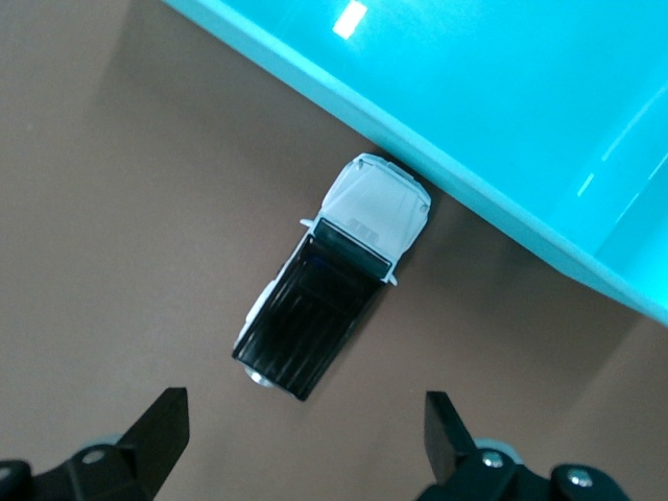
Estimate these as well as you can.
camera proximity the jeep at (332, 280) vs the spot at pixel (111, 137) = The jeep at (332, 280)
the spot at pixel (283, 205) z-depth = 0.233 meters
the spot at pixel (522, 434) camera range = 0.243 meters
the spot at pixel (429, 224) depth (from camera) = 0.232 meters
